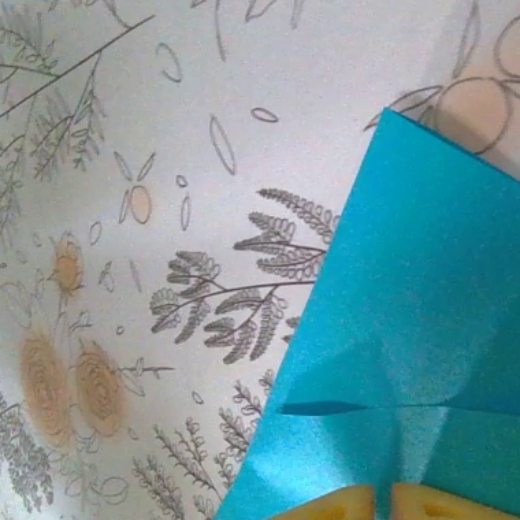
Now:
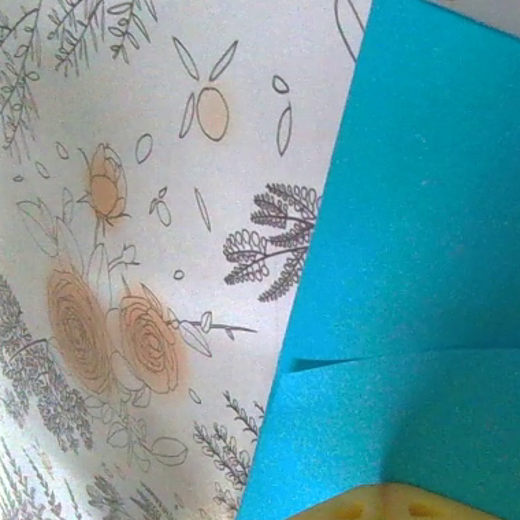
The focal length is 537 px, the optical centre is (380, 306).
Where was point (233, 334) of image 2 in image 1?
[158, 374]
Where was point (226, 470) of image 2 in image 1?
[157, 497]
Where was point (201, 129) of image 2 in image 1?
[133, 215]
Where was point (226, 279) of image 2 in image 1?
[152, 329]
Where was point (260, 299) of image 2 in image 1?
[176, 341]
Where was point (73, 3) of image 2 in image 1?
[48, 130]
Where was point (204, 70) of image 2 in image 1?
[134, 173]
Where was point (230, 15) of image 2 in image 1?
[149, 136]
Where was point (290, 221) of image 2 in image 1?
[192, 278]
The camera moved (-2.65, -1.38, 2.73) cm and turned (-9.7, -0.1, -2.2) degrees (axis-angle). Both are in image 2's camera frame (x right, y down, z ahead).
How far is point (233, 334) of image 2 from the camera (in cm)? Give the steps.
Same point in image 1: (158, 374)
Lens distortion: small
With the camera's turn undone = (158, 374) rotated by (9.7, 0.1, 2.2) degrees = (160, 274)
Disparity in x = 160 - 233 = -73 px
Pixels from centre = 160 - 380 = -220 px
Depth = (focal length * move right - pixels from centre * move ahead) / disparity = (537 * (-2.65) - (-220) * 2.73) / (-73) = (-1423.05 - (-600.6)) / (-73) = -822.45 / (-73) = 11.3 cm
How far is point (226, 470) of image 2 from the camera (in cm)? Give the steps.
Same point in image 1: (157, 497)
Lens distortion: small
With the camera's turn undone = (157, 497) rotated by (9.7, 0.1, 2.2) degrees = (162, 391)
Disparity in y = 391 - 470 = -79 px
Pixels from centre = 391 - 306 = 85 px
Depth = (focal length * move down - pixels from centre * move ahead) / disparity = (537 * (-1.38) - 85 * 2.73) / (-79) = (-741.06 - 232.05) / (-79) = -973.11 / (-79) = 12.3 cm
